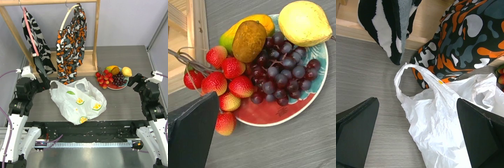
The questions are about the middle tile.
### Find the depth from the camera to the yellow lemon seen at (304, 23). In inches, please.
12.9 in

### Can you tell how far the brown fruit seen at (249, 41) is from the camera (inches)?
13.7 in

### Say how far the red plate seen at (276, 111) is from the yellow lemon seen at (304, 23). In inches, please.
5.8 in

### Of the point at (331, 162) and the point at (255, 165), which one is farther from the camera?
the point at (255, 165)

